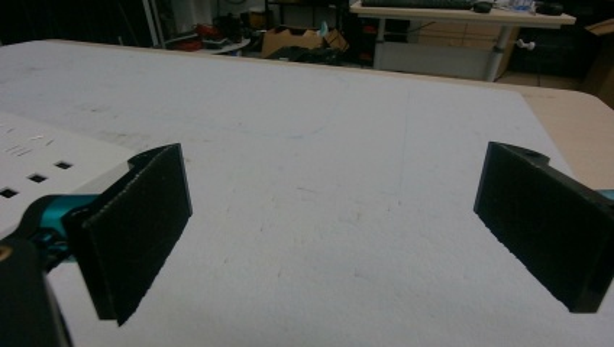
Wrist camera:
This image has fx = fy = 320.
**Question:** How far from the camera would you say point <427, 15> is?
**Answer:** It's 1204 millimetres away.

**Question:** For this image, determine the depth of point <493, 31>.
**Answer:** Depth: 1954 millimetres.

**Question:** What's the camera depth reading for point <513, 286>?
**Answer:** Its depth is about 149 millimetres.

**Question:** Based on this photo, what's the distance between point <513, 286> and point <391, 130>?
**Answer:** It comes to 163 millimetres.

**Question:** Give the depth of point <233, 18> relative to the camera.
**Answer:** 2507 millimetres.

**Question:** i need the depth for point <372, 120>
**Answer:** It's about 299 millimetres away.

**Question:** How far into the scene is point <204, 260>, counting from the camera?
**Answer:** Maybe 161 millimetres.

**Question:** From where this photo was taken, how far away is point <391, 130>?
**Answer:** Maybe 282 millimetres.

